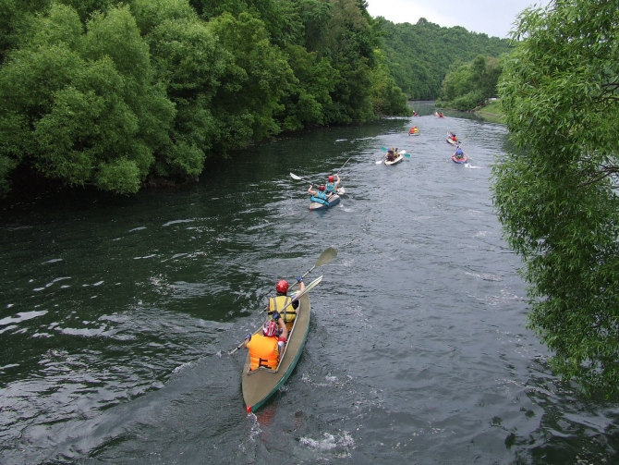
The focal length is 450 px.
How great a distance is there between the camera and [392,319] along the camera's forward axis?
1592cm

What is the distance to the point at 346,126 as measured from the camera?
76688mm

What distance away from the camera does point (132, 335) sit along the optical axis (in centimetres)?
1433

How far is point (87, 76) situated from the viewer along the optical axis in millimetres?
24219

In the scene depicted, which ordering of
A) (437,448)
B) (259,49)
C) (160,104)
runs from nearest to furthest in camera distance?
(437,448), (160,104), (259,49)

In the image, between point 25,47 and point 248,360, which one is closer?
point 248,360

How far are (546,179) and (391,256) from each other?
11.9m

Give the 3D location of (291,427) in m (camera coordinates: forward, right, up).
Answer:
(10.77, -0.43, -4.70)

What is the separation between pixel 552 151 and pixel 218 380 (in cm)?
996

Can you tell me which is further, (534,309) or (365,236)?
(365,236)

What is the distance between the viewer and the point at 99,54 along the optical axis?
26438 millimetres

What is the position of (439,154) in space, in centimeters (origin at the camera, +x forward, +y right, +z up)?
(4719, 1372, 820)

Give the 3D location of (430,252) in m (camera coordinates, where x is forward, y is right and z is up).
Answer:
(21.39, 5.77, -0.97)

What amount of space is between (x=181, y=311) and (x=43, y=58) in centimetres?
1689

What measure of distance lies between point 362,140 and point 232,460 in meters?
51.3

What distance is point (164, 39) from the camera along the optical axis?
33094mm

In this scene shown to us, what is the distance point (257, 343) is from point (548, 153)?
8.42 m

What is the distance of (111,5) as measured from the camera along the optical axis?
98.7 feet

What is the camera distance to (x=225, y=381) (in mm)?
12359

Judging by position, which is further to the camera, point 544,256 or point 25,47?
point 25,47

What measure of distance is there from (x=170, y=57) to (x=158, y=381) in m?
27.2

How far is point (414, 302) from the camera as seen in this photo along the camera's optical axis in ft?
55.7

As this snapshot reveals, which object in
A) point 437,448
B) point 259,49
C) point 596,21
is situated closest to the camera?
point 596,21
